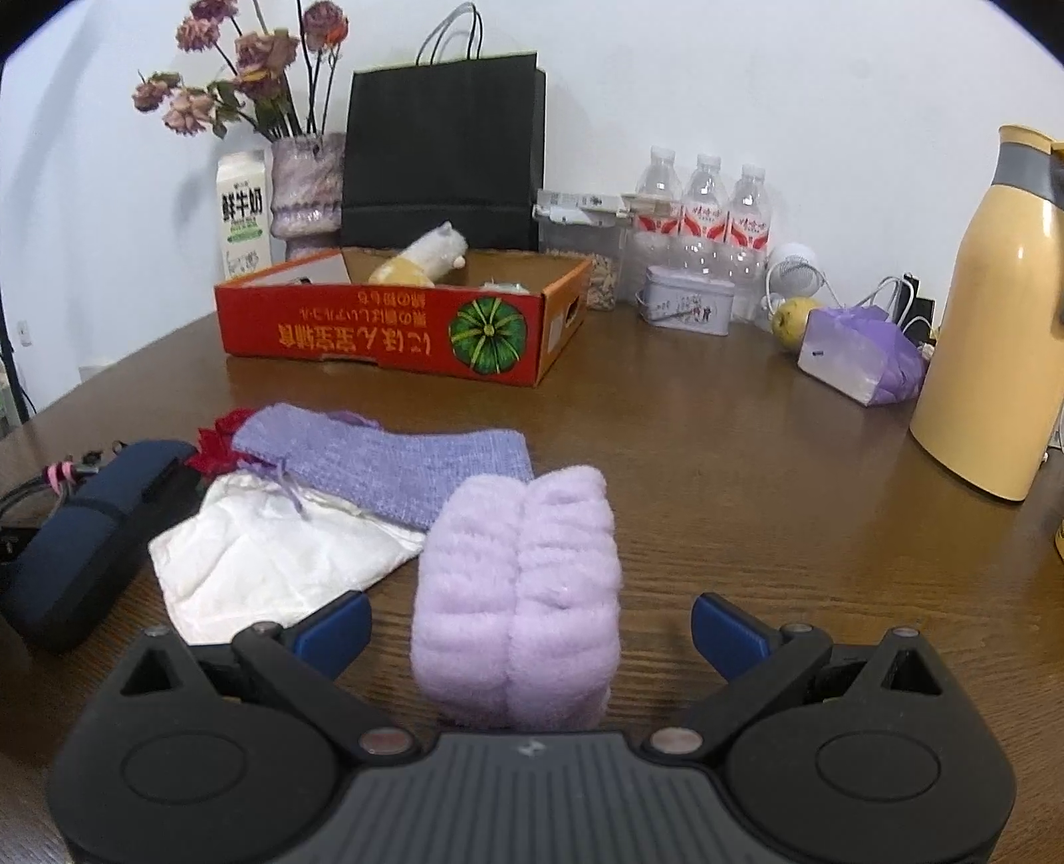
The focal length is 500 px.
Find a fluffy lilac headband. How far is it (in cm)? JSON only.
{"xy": [515, 640], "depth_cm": 11.7}
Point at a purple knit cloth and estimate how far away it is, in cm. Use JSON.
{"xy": [404, 478], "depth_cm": 22.1}
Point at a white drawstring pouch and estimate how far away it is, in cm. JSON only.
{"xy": [249, 559], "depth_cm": 16.2}
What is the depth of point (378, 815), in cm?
4.2
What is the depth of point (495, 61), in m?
0.418
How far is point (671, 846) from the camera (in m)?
0.038
